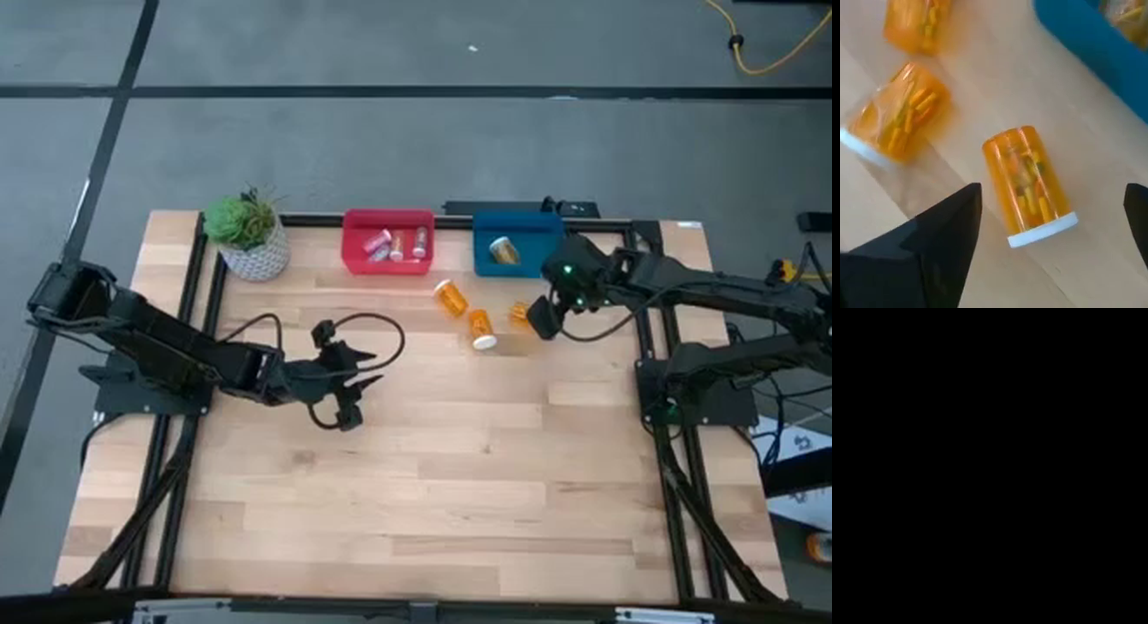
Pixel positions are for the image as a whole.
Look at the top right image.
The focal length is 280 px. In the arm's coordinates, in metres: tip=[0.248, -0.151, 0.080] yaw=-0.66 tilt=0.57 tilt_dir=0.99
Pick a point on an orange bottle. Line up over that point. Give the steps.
Orange bottle: at (1129, 18)
Where the gripper would land: (1049, 205)
Error right in the image: about 0.056 m
Error up in the image: about 0.125 m
Image right, in the arm's axes = (cos(yaw), sin(yaw)) = (cos(-0.66), sin(-0.66)) = (0.790, -0.613)
Image up, in the arm's axes = (-sin(yaw), cos(yaw)) = (0.613, 0.790)
Move = error right * image right + error up * image up = 0.056 * (0.790, -0.613) + 0.125 * (0.613, 0.790) = (0.121, 0.064) m
Goal = tip + move = (0.248, -0.151) + (0.121, 0.064) = (0.369, -0.087) m
Distance to move = sqrt(0.121^2 + 0.064^2) = 0.137 m
Already lined up (within 0.02 m)? 0.137 >= 0.02, so no
